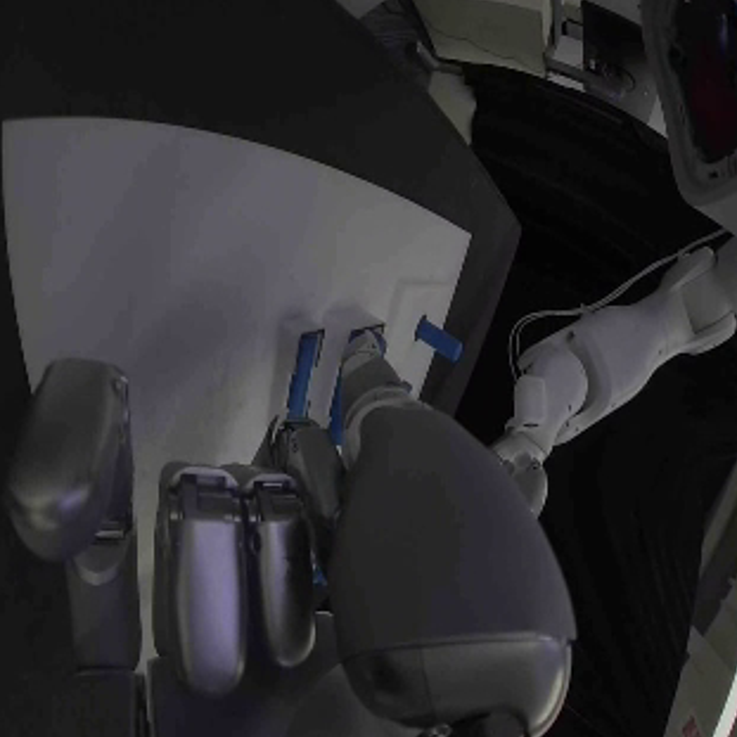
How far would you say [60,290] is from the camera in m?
0.066

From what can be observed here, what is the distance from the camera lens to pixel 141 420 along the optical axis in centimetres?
10.4

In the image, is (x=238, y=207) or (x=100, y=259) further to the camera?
(x=238, y=207)

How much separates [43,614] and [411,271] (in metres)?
0.306

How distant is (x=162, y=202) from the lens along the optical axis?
8.8 cm

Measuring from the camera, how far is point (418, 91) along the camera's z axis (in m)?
0.192

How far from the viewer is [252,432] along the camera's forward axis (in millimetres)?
168

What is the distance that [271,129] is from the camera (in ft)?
0.382

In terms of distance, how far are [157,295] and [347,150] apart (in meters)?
0.113

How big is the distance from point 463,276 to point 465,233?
56 millimetres

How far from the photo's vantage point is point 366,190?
182mm

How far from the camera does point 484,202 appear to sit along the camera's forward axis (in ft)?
1.257

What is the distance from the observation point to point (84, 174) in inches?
2.48

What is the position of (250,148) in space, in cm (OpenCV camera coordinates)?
(-4.3, -7.1, 11.1)

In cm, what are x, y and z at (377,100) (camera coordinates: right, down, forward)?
(1.0, -12.3, 16.4)

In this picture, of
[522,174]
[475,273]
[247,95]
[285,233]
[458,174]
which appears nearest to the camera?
[247,95]

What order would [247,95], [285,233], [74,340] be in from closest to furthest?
[74,340], [247,95], [285,233]

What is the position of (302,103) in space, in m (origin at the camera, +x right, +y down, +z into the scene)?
(-0.025, -0.095, 0.124)

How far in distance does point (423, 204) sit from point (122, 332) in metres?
0.223

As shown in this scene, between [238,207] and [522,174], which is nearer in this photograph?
[238,207]

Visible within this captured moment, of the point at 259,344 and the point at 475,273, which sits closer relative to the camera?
the point at 259,344

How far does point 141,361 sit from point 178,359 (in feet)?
0.055

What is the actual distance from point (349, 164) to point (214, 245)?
86 mm
